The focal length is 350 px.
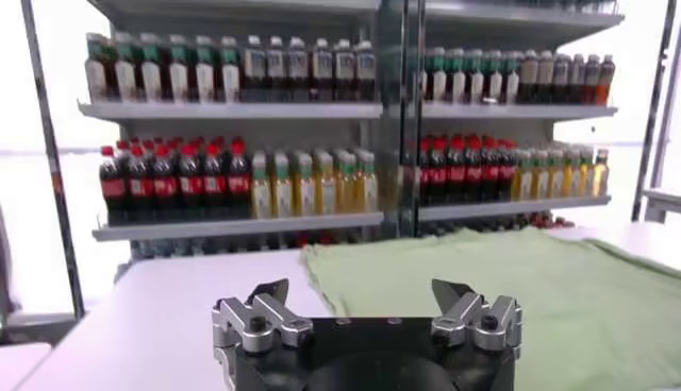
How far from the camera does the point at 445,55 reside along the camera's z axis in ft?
4.01

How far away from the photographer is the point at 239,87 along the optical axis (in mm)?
1085

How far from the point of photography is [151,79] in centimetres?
101.4

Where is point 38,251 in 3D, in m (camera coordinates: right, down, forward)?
(-1.399, 0.232, 1.612)

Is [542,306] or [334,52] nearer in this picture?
[542,306]

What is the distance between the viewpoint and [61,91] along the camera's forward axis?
146.0 centimetres

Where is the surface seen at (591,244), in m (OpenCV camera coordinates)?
(0.499, 0.087, 0.693)

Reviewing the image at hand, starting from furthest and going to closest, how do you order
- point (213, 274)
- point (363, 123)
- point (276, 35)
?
point (363, 123) > point (276, 35) > point (213, 274)

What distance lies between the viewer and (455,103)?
125.2 centimetres

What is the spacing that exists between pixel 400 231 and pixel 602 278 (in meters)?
0.64

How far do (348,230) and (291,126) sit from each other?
18.48 inches

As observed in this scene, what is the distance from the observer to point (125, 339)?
0.40 m

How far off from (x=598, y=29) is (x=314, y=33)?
3.770ft

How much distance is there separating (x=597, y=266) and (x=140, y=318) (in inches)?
28.30

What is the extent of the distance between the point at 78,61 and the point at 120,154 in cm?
68.7

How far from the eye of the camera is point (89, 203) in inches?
59.69

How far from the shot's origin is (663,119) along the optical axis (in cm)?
223.3

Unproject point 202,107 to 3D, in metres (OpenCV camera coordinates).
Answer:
(-0.404, -0.273, 1.024)

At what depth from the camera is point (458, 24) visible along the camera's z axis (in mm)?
1303

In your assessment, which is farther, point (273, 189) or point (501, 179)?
point (501, 179)

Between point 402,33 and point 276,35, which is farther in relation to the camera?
point 276,35

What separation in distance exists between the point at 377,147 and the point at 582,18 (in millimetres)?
937

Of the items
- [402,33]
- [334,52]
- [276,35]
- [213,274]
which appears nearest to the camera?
[213,274]
